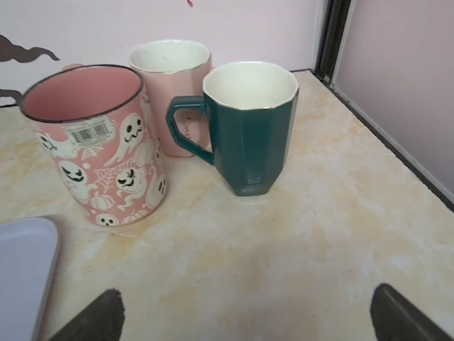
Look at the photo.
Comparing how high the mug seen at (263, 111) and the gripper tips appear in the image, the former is higher.
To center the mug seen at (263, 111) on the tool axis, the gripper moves 1.1 centimeters right and 2.4 centimeters up.
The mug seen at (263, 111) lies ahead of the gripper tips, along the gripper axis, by 14.0 centimeters.
